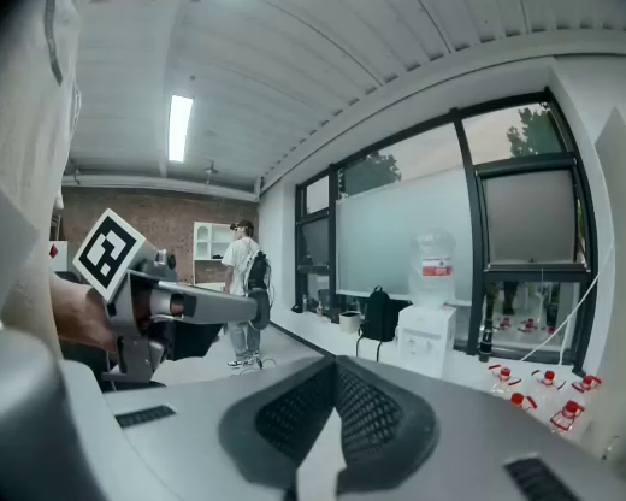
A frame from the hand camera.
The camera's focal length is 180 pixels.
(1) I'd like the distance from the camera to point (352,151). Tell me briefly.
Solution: Roughly 2.20 metres from the viewpoint.
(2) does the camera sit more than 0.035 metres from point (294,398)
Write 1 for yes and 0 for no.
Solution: 1
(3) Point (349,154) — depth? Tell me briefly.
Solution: Close to 2.29 metres.
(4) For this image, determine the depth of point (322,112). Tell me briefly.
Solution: Close to 1.91 metres.
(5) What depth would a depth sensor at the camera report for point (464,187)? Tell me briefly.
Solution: About 1.20 metres from the camera.
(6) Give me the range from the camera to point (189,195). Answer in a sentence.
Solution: It's about 3.13 metres away.
